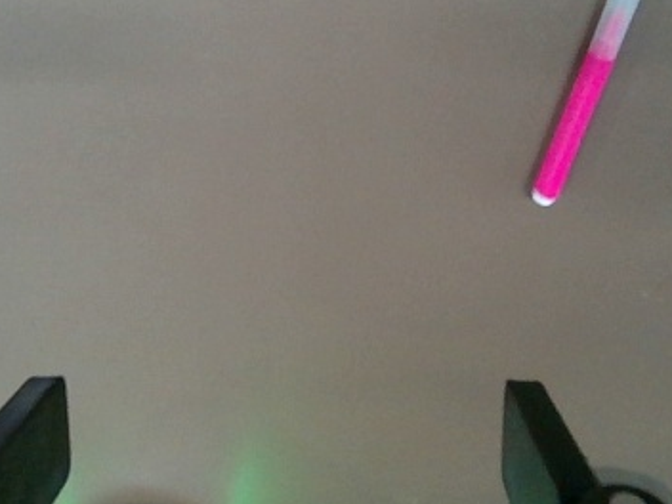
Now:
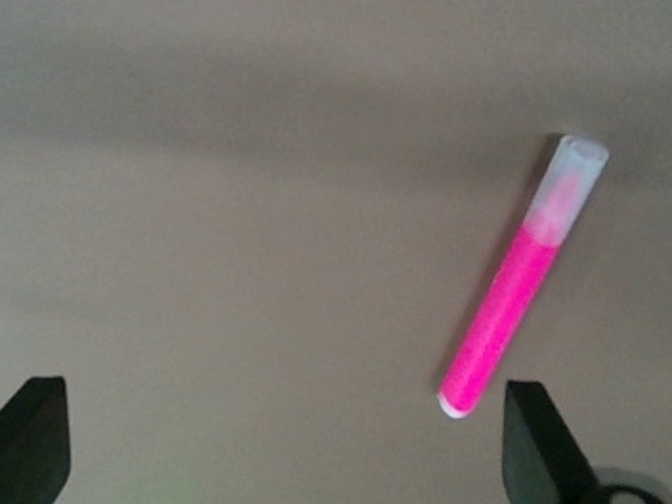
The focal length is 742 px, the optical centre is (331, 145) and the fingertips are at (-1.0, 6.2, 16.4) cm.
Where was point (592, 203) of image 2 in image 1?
[631, 33]
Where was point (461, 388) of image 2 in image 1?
[550, 180]
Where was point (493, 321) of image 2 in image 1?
[571, 124]
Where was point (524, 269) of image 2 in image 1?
[592, 80]
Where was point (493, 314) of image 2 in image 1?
[571, 118]
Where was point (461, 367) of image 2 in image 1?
[550, 162]
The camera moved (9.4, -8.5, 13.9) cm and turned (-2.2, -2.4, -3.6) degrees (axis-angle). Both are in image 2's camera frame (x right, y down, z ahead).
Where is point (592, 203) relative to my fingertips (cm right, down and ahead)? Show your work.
Match in image 1: (631, 33)
Lens distortion: small
Without the rotation = (631, 33) rotated by (2.2, 2.4, 3.6) degrees = (677, 22)
Parallax in y = 22 - 203 = -181 px
Pixels from centre = 22 - 145 = -123 px
Depth = (focal length × move down - pixels from centre × move ahead) / parallax = (742 × (-8.5) - (-123) × 13.9) / (-181) = (-6307 - (-1709.7)) / (-181) = -4597.3 / (-181) = 25.4 cm
Right of the camera = (x - centre x) × depth / focal length = (592 - 331) × 25.4 / 742 = 8.9 cm
Down from the camera = (y - centre y) × depth / focal length = (203 - 145) × 25.4 / 742 = 2.0 cm
Offset = (right, down, depth) - fingertips = (8.9, 2.0, 25.4) - (-1.0, 6.2, 16.4) = (9.9, -4.2, 9.0) cm
Would the fingertips close on that exact spot? no
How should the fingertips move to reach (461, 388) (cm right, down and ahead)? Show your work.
Match in image 1: (550, 180)
Lens distortion: small
Without the rotation = (550, 180) rotated by (2.2, 2.4, 3.6) degrees = (582, 167)
Parallax in y = 167 - 388 = -221 px
Pixels from centre = 167 - 145 = 22 px
Depth = (focal length × move down - pixels from centre × move ahead) / parallax = (742 × (-8.5) - 22 × 13.9) / (-221) = (-6307 - 305.8) / (-221) = -6612.8 / (-221) = 29.9 cm
Right of the camera = (x - centre x) × depth / focal length = (461 - 331) × 29.9 / 742 = 5.2 cm
Down from the camera = (y - centre y) × depth / focal length = (388 - 145) × 29.9 / 742 = 9.8 cm
Offset = (right, down, depth) - fingertips = (5.2, 9.8, 29.9) - (-1.0, 6.2, 16.4) = (6.2, 3.6, 13.5) cm
Would the fingertips close on that exact spot? no
